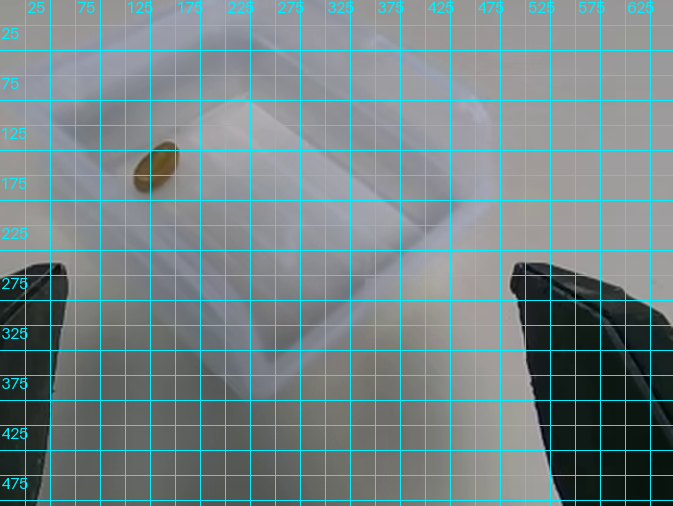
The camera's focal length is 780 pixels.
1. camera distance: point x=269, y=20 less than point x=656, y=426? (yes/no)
no
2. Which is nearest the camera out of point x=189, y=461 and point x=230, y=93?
point x=189, y=461
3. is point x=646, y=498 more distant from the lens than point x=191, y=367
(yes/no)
no
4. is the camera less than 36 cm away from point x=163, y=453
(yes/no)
yes
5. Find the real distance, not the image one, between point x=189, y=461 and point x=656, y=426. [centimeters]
13.0
